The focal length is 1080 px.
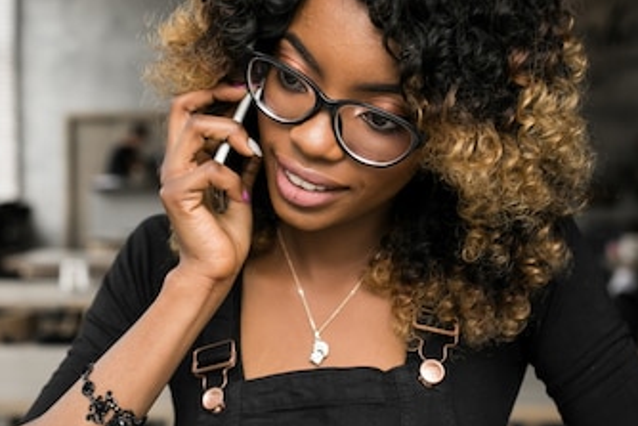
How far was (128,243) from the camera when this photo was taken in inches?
54.2

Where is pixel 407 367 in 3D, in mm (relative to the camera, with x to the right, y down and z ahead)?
(103, 180, 1261)

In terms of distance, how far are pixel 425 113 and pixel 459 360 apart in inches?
12.2

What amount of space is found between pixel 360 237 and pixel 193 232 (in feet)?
0.91

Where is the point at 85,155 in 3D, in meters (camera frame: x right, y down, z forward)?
(-2.95, -0.72, 13.45)

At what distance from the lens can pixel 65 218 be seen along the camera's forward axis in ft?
44.0

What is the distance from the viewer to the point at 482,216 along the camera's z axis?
1.26 metres

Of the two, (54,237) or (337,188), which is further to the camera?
(54,237)

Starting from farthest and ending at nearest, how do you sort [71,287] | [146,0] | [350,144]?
[146,0], [71,287], [350,144]

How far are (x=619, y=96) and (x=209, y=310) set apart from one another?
11.5 meters

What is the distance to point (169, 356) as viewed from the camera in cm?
113

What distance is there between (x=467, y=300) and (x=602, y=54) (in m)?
11.2

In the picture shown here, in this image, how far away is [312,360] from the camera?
1.28 m

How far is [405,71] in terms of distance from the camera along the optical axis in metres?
1.14

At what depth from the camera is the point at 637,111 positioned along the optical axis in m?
12.1

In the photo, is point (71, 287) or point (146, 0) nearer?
point (71, 287)

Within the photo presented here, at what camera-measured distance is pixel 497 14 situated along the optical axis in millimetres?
1191

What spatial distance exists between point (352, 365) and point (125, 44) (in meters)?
12.4

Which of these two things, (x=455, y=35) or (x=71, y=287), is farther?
(x=71, y=287)

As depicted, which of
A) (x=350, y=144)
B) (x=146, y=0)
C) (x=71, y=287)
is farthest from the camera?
(x=146, y=0)

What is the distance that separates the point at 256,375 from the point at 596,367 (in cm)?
39

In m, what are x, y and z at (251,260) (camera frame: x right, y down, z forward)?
(-0.09, 0.06, 1.39)

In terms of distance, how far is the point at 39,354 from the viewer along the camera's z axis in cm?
321
